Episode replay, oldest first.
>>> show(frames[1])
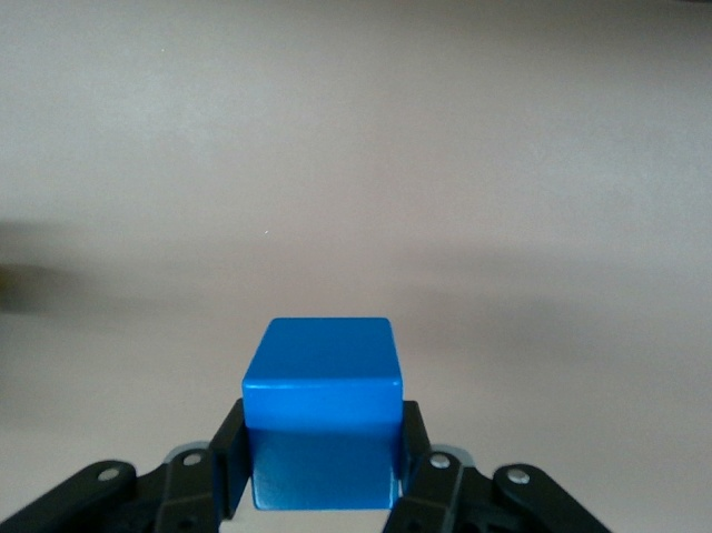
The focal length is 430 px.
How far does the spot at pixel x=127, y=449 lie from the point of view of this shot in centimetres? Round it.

54cm

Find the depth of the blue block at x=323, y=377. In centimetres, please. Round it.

13cm

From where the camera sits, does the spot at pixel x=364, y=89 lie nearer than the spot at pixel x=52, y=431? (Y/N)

Y

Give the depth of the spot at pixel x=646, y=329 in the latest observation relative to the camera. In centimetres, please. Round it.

51cm

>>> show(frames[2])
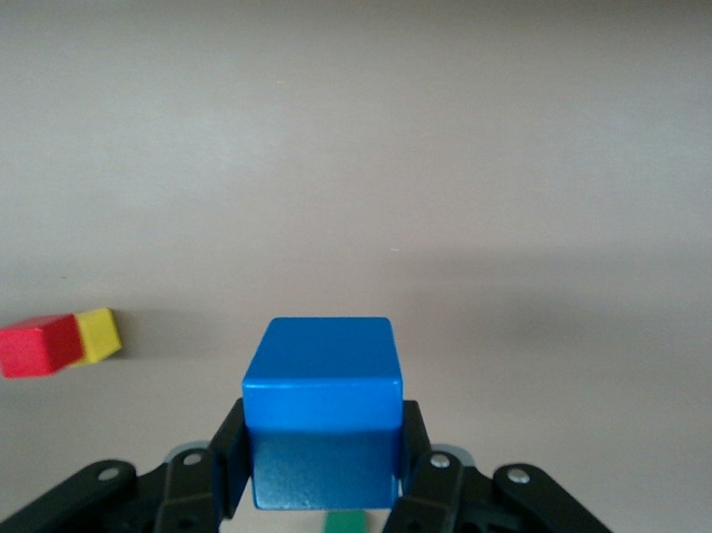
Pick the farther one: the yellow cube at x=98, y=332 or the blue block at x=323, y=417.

the yellow cube

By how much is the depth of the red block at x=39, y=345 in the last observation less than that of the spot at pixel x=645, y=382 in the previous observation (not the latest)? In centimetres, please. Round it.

12cm

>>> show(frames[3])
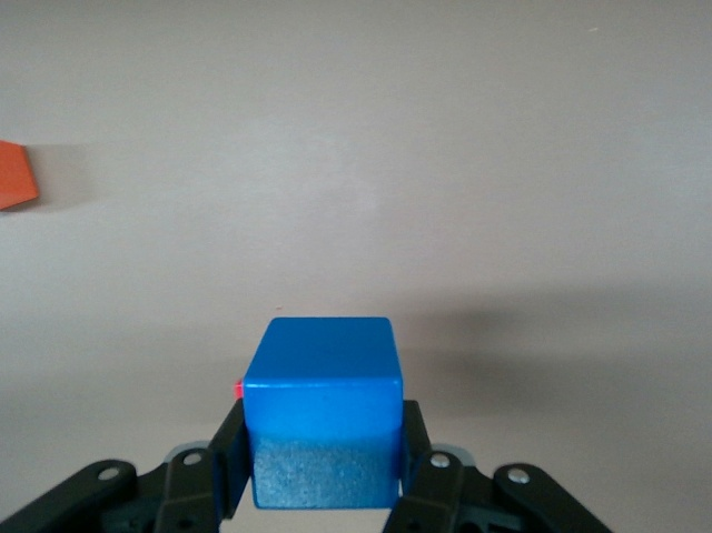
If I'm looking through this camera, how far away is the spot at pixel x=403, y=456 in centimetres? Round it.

13cm

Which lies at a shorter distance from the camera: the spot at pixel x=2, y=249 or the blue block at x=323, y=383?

the blue block at x=323, y=383

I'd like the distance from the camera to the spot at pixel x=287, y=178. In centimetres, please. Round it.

36cm

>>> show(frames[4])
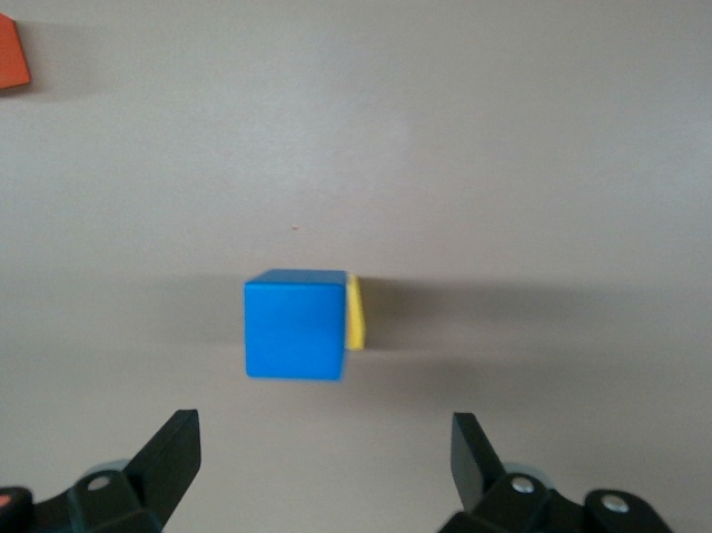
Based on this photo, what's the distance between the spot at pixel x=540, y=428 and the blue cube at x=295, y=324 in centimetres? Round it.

27cm

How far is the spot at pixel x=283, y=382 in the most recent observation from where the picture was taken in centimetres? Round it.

37cm

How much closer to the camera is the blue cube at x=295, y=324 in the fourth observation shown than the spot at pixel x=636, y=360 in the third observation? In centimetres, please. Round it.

14cm

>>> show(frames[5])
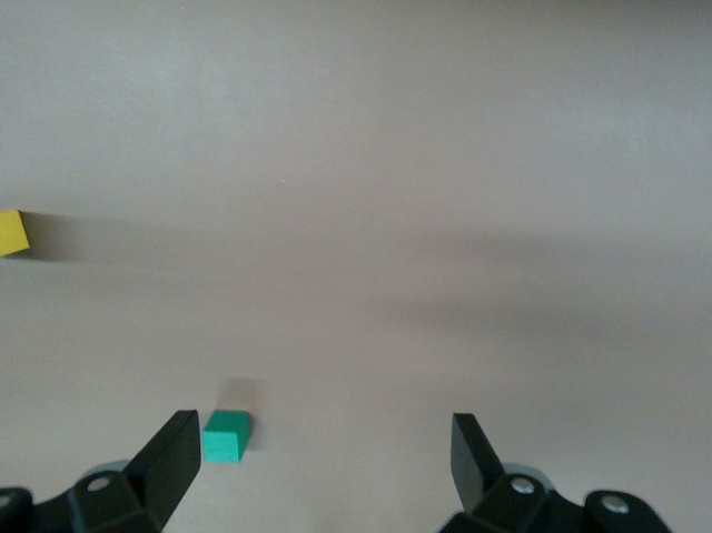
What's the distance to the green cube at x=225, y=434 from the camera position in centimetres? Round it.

56cm

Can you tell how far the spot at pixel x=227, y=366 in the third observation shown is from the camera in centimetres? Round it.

38cm

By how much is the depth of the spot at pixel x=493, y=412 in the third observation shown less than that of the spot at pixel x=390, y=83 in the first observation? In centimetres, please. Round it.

9cm

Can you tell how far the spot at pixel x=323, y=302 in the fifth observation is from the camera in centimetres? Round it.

56cm

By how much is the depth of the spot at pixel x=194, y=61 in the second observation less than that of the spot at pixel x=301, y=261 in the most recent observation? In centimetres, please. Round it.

10cm

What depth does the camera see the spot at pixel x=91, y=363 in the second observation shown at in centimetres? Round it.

51cm

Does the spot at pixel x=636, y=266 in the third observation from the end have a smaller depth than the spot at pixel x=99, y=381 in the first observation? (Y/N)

Y

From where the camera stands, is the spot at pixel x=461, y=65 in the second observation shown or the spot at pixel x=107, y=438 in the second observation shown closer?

the spot at pixel x=461, y=65 in the second observation shown

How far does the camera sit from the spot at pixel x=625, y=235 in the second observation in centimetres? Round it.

46cm

